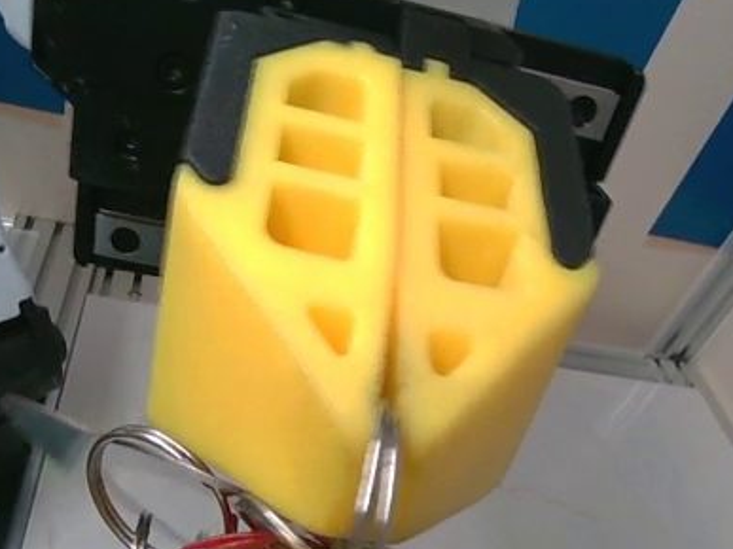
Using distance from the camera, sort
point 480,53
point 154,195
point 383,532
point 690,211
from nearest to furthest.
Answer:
point 383,532
point 480,53
point 154,195
point 690,211

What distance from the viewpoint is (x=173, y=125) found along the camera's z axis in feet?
0.428

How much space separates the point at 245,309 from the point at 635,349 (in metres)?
0.999

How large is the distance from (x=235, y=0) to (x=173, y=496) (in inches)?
19.73

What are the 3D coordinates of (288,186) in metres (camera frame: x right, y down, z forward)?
(-0.009, -0.010, 0.084)

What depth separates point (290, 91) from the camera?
0.319 ft

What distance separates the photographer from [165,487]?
56.0 centimetres

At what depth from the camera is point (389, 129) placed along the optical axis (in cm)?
9.5

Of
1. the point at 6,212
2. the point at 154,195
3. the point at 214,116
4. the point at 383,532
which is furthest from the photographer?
the point at 6,212

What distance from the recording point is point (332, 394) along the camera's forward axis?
6.7 centimetres

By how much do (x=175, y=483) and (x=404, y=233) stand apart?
533mm

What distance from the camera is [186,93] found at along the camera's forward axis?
5.02 inches

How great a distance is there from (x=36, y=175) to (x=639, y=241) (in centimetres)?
67.0

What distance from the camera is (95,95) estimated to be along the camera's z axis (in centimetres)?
12.6

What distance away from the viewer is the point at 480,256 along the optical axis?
0.090 meters

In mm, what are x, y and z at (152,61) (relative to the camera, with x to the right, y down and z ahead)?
(-36, -35, 125)

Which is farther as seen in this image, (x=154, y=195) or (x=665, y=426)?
(x=665, y=426)

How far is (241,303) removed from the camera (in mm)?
73

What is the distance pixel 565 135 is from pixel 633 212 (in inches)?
31.77

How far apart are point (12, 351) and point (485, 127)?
0.421m

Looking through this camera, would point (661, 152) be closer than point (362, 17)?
No

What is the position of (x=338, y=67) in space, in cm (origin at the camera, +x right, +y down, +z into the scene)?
(-0.4, -2.7, 10.2)

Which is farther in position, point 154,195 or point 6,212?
point 6,212
